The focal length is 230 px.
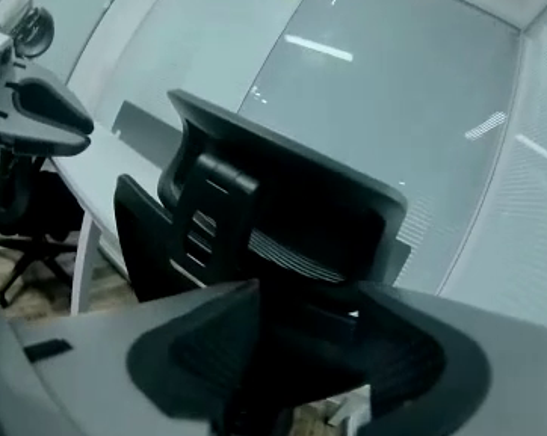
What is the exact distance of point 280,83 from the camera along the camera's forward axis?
1027mm

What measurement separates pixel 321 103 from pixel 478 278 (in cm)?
104.8

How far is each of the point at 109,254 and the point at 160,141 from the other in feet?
2.944

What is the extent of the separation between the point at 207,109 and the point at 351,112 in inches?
36.58

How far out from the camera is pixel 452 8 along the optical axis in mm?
678

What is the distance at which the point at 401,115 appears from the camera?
2.822 ft

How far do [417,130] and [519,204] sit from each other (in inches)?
22.15

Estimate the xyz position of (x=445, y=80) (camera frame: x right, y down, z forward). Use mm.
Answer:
(811, -627, 769)

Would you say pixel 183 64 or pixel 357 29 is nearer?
pixel 357 29

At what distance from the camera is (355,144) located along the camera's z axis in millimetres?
940

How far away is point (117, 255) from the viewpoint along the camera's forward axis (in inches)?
59.08

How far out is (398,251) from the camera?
90.3cm

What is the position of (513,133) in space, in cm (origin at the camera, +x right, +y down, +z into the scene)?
(108.7, -33.3, 65.8)

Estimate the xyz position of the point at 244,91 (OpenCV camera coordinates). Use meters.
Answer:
(-0.173, -0.664, 1.095)

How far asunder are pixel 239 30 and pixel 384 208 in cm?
144.2

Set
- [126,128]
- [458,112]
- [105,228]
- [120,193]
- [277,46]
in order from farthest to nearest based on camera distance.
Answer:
[126,128] > [277,46] > [458,112] > [105,228] > [120,193]

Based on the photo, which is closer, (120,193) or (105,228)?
(120,193)

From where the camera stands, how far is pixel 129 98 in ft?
4.544

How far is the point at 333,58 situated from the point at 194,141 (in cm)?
101.7

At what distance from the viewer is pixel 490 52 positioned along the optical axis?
65.7 centimetres

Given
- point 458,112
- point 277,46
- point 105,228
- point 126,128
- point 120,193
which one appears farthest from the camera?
point 126,128

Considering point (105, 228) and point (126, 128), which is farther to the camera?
point (126, 128)

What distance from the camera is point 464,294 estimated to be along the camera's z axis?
0.753 meters
